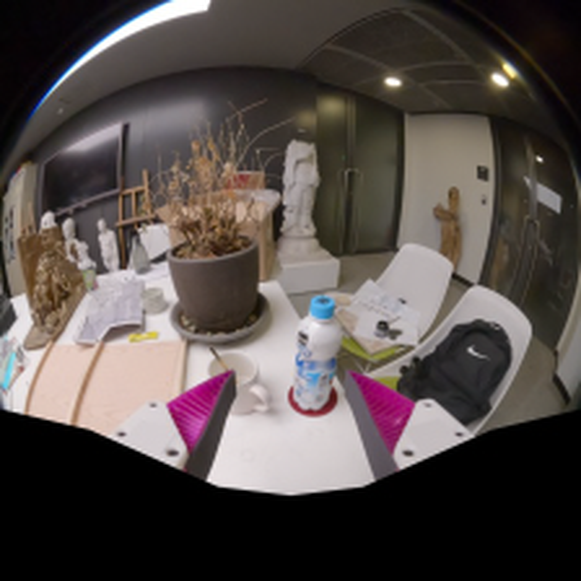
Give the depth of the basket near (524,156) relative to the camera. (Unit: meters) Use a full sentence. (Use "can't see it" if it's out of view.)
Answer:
can't see it
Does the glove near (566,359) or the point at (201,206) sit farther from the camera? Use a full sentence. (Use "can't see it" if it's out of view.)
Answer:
can't see it
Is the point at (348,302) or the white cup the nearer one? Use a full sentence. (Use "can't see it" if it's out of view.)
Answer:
Between the point at (348,302) and the white cup, the one that comes first in depth is the white cup.
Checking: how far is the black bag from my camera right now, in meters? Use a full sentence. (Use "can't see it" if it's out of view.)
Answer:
Relative to the camera, the black bag sits at a depth of 0.53 metres.
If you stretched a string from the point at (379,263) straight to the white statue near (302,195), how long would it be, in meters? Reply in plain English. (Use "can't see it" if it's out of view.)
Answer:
Straight-line distance, the point at (379,263) to the white statue near (302,195): 1.74 metres.
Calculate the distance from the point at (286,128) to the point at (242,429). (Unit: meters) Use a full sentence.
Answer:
Measured in 3D, the distance from the point at (286,128) to the point at (242,429) is 2.87 metres.
